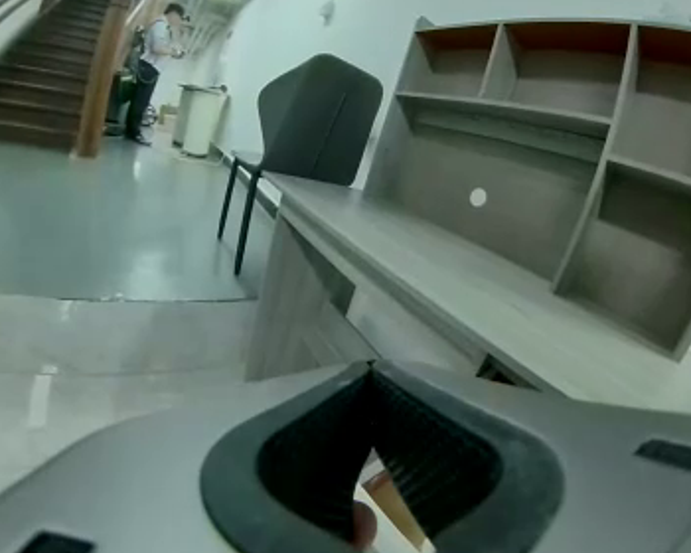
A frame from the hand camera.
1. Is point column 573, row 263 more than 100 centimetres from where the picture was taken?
no
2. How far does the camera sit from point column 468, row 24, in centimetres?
55.4 centimetres or so.
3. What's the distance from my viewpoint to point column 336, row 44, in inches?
Roughly 49.7 inches.
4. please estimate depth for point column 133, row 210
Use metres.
Maybe 1.285 metres.
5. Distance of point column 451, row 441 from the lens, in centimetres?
Around 7.2 centimetres.
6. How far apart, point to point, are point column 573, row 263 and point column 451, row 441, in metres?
Roughly 0.602 metres.
